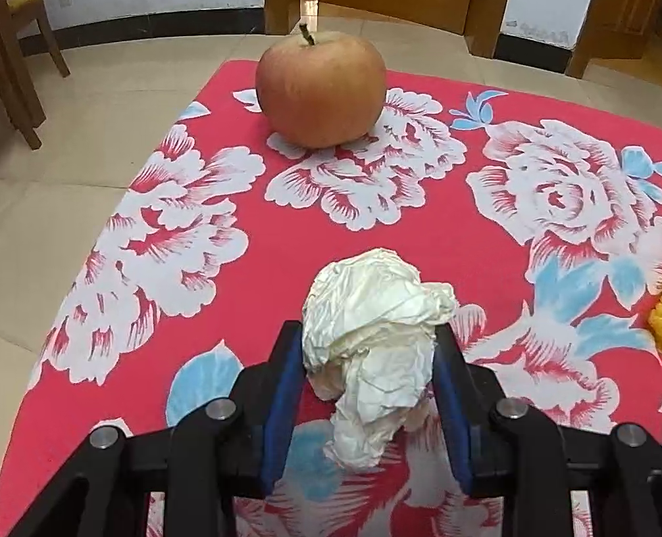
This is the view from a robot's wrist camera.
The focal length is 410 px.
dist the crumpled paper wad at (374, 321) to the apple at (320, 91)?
Estimated: 12.6 cm.

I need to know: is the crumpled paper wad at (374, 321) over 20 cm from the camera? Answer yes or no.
No.

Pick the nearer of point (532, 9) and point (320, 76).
Should be point (320, 76).

